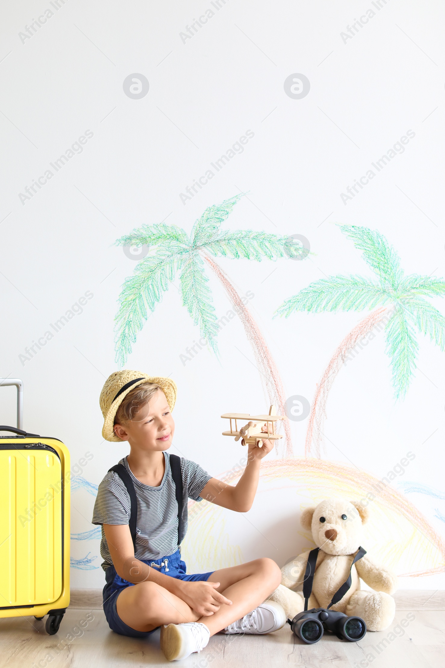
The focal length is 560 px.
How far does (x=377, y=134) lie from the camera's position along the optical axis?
1.80 metres

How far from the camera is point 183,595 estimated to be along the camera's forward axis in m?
1.32

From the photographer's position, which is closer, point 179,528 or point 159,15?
point 179,528

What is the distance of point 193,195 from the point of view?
1.77 m

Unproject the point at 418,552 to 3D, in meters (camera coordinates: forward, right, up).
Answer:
(1.71, 0.59, -0.66)

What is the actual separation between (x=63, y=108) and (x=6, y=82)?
0.21 m

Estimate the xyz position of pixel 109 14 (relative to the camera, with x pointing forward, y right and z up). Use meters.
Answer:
(1.79, -0.37, 1.03)

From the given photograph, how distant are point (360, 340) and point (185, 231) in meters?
0.65

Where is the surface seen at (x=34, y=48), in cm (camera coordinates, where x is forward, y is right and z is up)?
(180, -61, 92)

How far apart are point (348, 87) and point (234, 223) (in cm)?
58

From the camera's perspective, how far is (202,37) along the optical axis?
179 cm

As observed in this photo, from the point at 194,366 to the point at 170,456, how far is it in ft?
1.00

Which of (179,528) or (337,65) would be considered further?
(337,65)

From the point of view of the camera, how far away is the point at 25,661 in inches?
50.1

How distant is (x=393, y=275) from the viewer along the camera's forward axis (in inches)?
69.9

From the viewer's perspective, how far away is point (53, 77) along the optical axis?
1.79 metres

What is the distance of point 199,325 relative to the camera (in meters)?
1.76

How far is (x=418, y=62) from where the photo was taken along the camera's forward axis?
5.90ft

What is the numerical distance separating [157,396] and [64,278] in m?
0.56

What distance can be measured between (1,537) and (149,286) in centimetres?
82
